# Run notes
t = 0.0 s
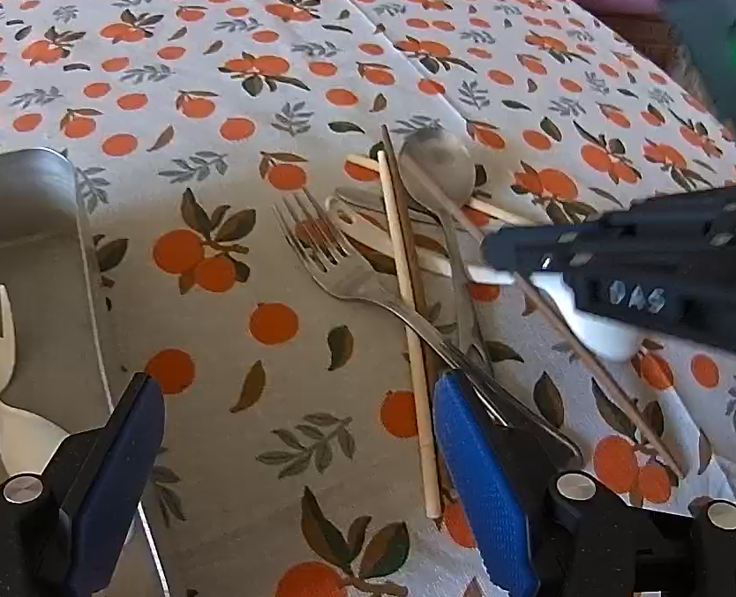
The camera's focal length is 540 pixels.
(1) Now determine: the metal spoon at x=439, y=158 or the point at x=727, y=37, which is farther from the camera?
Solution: metal spoon at x=439, y=158
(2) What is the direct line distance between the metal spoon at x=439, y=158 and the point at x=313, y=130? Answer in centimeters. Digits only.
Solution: 7.9
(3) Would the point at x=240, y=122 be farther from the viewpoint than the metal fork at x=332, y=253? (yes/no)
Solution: Yes.
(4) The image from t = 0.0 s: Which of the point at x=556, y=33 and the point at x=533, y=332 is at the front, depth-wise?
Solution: point at x=533, y=332
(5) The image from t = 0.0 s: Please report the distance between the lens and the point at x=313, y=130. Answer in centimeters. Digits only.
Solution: 31.3
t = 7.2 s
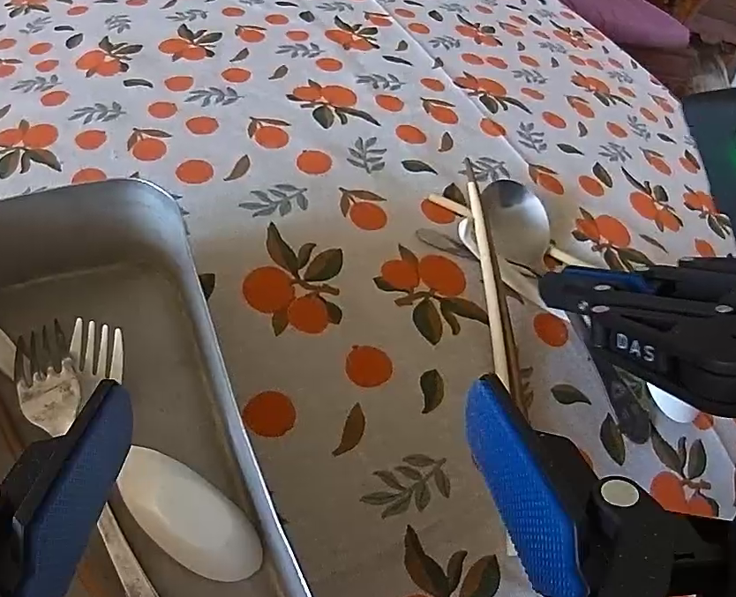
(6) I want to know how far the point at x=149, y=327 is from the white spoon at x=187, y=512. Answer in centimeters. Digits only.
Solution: 8.9
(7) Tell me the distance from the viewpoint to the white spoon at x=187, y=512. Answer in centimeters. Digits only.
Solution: 17.1
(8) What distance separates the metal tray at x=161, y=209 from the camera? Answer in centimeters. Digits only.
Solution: 21.1
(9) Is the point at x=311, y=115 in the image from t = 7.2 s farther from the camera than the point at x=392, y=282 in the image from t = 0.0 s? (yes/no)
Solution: Yes.
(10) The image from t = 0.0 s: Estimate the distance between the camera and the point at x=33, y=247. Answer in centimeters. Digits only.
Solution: 22.5
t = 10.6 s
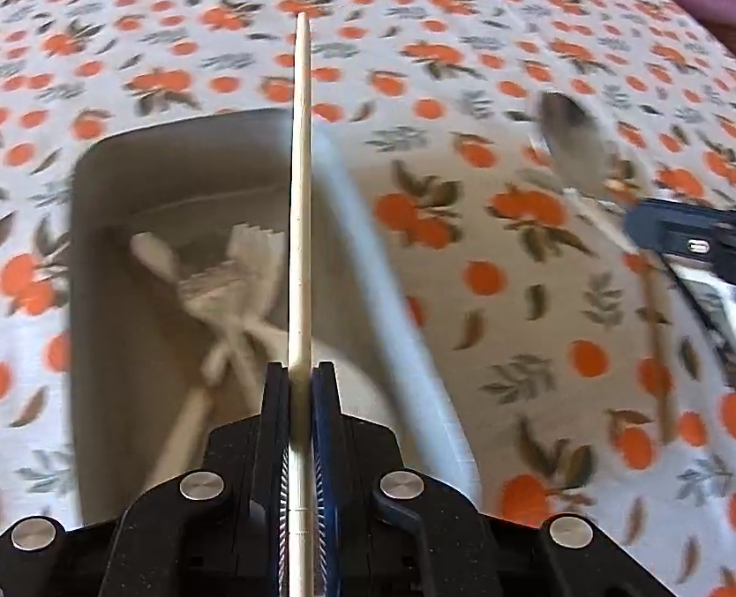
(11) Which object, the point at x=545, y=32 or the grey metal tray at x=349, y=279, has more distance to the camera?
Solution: point at x=545, y=32
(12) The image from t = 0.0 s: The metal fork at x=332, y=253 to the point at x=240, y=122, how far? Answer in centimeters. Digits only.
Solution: 11.4
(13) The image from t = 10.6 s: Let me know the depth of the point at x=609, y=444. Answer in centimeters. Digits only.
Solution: 23.0
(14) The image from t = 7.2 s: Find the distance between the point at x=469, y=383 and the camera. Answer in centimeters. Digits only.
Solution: 24.5
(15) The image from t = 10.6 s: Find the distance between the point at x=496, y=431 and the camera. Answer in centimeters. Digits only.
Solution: 22.9
